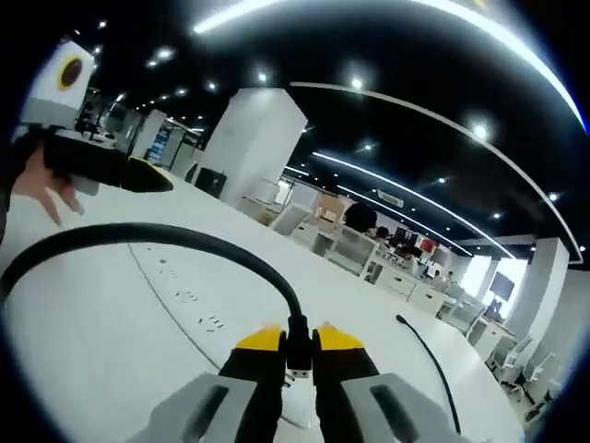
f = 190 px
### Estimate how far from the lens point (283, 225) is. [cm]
Looks like 147.9 centimeters.

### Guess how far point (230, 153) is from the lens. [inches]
That's 100.8 inches.

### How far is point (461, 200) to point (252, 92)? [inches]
About 198.9 inches apart.

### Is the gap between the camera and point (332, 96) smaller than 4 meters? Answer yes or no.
Yes

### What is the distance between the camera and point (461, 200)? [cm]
It's about 343.1 centimeters away.

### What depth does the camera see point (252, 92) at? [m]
It's 2.535 meters away.

